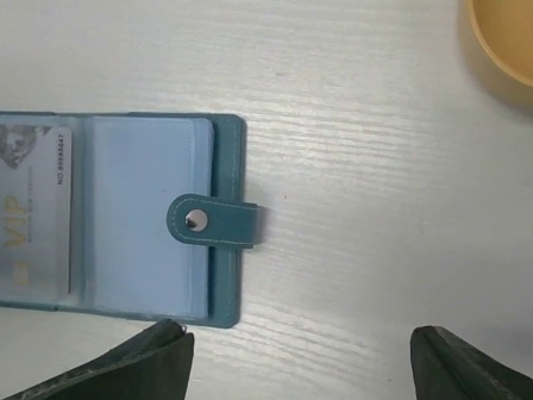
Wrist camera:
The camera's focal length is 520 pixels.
Q1. From the camera's own point of view, is the blue card holder at (106, 220) toward its right or left?
A: right
B: left
A1. B

Q2. Seen from the wrist camera, if the arm fetches the credit card at (19, 150) and brings it back to the gripper's starting point, is the trip back a move to the left?
A: yes
B: no
A2. B

